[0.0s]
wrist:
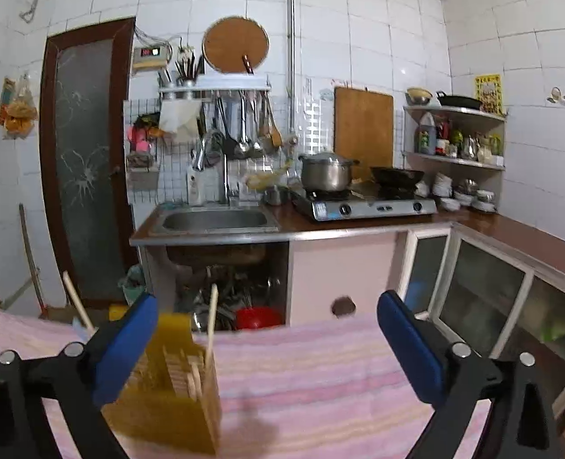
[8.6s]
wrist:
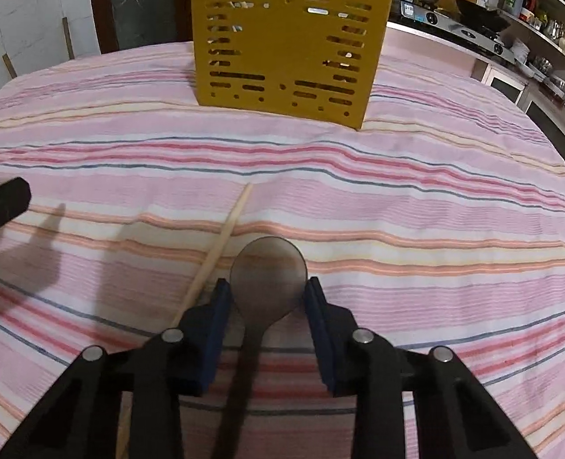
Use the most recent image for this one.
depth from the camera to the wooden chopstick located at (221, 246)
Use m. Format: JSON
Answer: {"answer_m": 0.14}
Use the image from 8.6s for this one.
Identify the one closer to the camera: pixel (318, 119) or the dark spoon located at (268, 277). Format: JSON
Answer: {"answer": "dark spoon located at (268, 277)"}
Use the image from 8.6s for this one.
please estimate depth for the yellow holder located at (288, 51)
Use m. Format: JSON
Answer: {"answer_m": 0.18}
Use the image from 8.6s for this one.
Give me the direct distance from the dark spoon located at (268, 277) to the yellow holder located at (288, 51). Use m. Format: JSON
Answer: {"answer_m": 0.17}
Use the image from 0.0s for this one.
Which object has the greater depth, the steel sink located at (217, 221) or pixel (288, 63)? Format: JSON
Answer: {"answer": "pixel (288, 63)"}
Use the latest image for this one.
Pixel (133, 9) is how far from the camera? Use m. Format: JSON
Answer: {"answer_m": 1.01}
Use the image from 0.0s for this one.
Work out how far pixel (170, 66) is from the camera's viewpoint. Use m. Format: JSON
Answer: {"answer_m": 1.20}
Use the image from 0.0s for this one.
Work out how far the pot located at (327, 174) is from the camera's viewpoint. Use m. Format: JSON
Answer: {"answer_m": 1.20}
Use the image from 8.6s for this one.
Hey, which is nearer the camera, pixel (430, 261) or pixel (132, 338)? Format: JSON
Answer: {"answer": "pixel (132, 338)"}
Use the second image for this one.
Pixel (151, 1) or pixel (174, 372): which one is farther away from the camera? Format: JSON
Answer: {"answer": "pixel (151, 1)"}
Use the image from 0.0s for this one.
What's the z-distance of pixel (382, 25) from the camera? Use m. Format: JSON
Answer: {"answer_m": 1.40}
